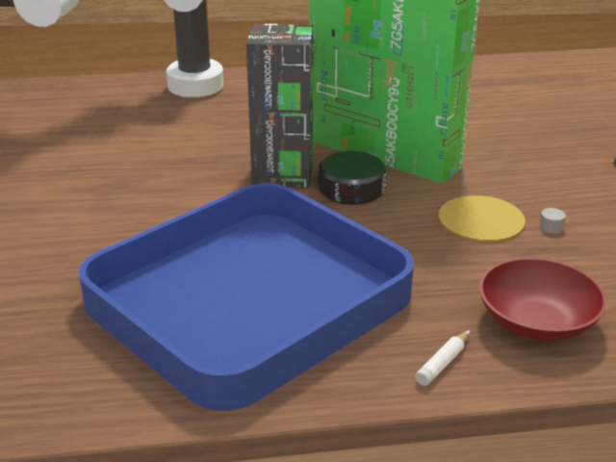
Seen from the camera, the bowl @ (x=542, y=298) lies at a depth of 36.4 in.
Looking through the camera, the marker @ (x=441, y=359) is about 32.7 in away.
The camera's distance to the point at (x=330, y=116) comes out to 47.3 in.
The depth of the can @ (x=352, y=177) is 42.6 in.
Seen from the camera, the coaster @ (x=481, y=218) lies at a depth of 41.7 in.
